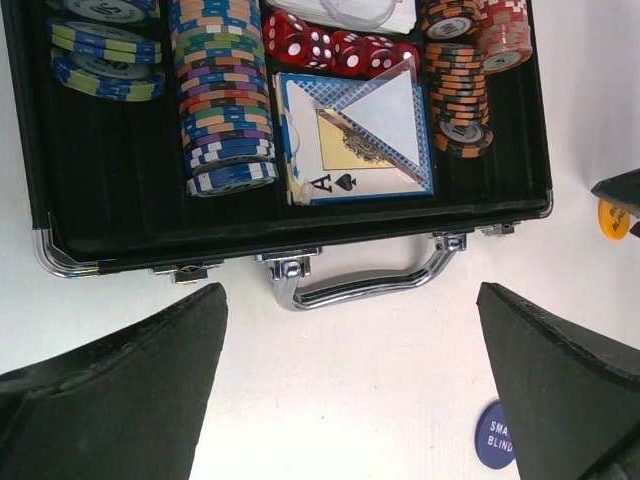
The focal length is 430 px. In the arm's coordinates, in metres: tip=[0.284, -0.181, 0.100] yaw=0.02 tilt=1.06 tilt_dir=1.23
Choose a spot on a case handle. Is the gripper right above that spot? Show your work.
Case handle: pixel (288, 264)
Going straight down, the gripper lands at: (261, 286)
Error right in the picture ≈ 0.002 m
Error up in the picture ≈ 0.011 m
Picture right, in the arm's axes = (cos(yaw), sin(yaw)) = (cos(0.02), sin(0.02)) = (1.000, 0.020)
Picture up, in the arm's axes = (-sin(yaw), cos(yaw)) = (-0.020, 1.000)
Move = error right × picture right + error up × picture up = 0.002 × (1.000, 0.020) + 0.011 × (-0.020, 1.000) = (0.002, 0.011) m
Target = tip + move = (0.284, -0.181) + (0.002, 0.011) = (0.286, -0.170) m
Distance to move = √(0.002² + 0.011²) = 0.011 m
Lined up (within 0.02 m)? 0.011 < 0.02, so yes
